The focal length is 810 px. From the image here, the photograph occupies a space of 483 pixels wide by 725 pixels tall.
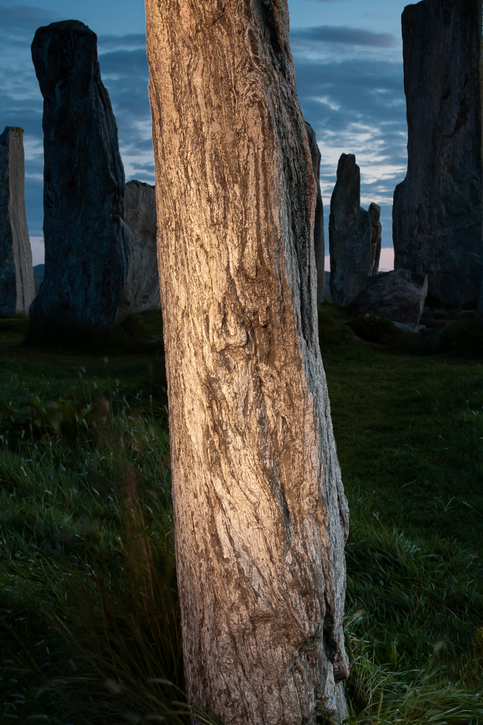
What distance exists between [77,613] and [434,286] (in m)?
15.2

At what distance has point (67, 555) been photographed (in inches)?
172

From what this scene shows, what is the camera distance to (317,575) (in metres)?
2.64

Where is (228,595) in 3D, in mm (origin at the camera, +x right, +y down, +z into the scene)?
(-43, 710, 2638)

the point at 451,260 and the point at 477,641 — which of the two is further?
the point at 451,260

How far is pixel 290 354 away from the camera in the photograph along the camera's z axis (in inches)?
99.6

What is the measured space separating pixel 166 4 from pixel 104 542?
2.80m

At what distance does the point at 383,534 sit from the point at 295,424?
2.38 m

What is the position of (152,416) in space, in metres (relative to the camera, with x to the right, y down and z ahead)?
(-0.80, 0.46, 7.35)

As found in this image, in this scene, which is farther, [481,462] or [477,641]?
[481,462]

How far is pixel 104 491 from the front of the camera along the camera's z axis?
522 centimetres

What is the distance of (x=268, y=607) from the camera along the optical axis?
2.60m

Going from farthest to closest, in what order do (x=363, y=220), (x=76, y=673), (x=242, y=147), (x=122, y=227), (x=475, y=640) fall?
(x=363, y=220) → (x=122, y=227) → (x=475, y=640) → (x=76, y=673) → (x=242, y=147)

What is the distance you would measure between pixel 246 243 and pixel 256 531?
884mm

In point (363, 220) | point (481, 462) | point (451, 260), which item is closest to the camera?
point (481, 462)

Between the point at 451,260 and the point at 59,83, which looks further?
the point at 451,260

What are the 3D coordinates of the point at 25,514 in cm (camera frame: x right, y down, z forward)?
(-126, 87, 483)

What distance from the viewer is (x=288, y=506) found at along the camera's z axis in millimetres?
2582

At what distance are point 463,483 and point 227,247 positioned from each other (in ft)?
13.2

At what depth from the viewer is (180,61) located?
2.55 meters

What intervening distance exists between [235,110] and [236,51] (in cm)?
19

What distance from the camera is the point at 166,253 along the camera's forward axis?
2.70m

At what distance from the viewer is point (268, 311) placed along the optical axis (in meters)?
2.50
